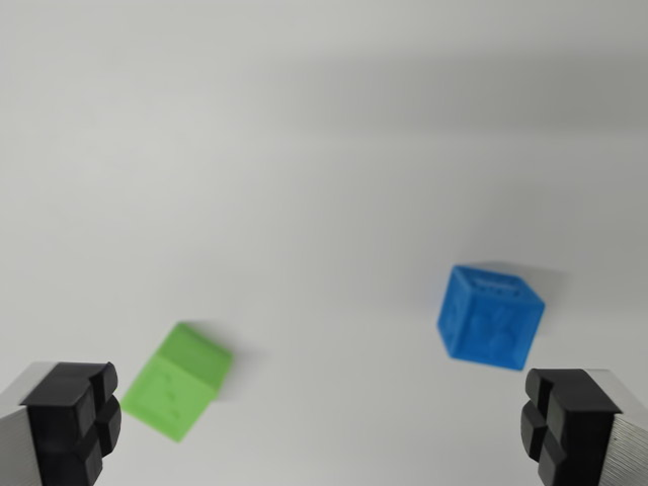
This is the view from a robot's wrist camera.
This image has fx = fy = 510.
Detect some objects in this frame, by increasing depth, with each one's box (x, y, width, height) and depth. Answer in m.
1. blue cube: [438, 266, 107, 104], 0.361 m
2. green cube: [122, 323, 110, 118], 0.379 m

